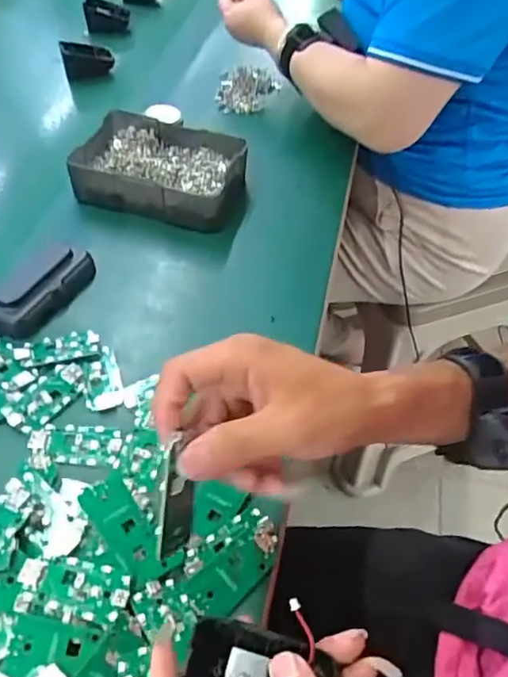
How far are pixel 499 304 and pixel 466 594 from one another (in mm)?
575

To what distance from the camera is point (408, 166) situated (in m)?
0.742

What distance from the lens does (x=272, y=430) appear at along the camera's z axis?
0.971 ft

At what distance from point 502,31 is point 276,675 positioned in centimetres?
60.4

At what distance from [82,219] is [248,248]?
0.173 metres

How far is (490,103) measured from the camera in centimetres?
67.8

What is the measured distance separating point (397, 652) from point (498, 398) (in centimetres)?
25.4

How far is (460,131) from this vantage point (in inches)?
27.51

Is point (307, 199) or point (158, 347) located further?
point (307, 199)

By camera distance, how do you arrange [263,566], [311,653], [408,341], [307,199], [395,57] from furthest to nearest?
[408,341]
[307,199]
[395,57]
[263,566]
[311,653]

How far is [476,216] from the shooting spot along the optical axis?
0.780m

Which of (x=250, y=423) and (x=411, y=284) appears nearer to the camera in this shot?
(x=250, y=423)

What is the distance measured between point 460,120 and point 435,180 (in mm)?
76

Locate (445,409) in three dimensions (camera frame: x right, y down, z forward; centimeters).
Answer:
(11.9, 4.4, 36.1)

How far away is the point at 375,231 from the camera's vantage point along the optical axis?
0.792m

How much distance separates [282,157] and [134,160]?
0.198m

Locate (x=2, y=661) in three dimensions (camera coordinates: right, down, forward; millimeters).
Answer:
(-142, 183, 333)

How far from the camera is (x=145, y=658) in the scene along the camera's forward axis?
335 millimetres

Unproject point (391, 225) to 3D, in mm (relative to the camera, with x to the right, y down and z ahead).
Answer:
(185, -152, 791)

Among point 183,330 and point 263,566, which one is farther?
point 183,330

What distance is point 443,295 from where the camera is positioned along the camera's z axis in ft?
2.858

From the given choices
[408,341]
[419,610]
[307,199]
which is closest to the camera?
[419,610]

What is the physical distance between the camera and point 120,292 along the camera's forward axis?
535 millimetres
